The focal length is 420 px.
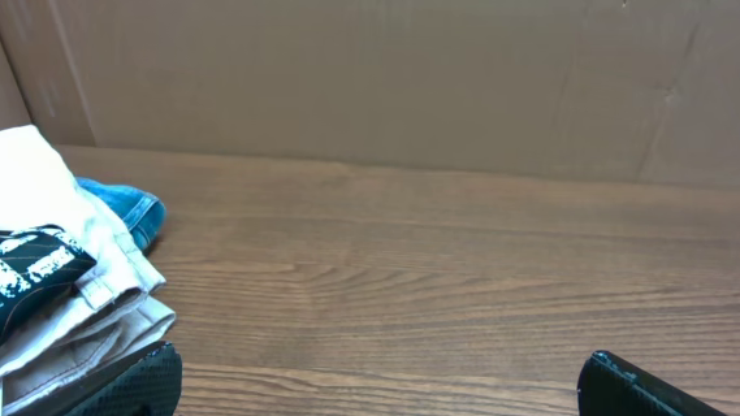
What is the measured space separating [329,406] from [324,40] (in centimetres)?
43.9

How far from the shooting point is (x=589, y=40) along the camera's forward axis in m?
0.526

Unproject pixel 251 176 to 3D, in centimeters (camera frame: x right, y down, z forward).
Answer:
(-15.8, -4.2, 57.2)

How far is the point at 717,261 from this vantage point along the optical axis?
0.439m

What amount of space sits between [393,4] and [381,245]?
11.76 inches

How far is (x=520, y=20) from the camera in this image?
20.43 inches

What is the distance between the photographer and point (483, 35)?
0.531 metres

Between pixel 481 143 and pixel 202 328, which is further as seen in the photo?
pixel 481 143

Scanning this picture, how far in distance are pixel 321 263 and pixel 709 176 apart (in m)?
0.594

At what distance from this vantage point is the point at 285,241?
0.437 metres

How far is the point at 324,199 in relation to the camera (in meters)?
0.522

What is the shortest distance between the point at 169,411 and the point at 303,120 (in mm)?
536

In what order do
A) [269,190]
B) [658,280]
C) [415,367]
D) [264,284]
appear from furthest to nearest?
1. [269,190]
2. [658,280]
3. [264,284]
4. [415,367]

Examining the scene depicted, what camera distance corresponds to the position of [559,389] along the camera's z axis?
0.289m

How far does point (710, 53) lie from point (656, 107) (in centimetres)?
8.4

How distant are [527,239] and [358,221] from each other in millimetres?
189

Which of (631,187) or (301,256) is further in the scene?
(631,187)

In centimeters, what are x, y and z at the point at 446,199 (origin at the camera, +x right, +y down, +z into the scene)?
(9.8, -1.1, 53.8)

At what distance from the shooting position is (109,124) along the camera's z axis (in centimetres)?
62.0

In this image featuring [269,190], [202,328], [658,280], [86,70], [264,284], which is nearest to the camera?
[202,328]

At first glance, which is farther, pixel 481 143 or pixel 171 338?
pixel 481 143

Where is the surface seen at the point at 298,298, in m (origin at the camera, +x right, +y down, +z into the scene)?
(-0.061, 0.078, 0.363)

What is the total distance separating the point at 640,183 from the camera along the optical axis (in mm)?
615
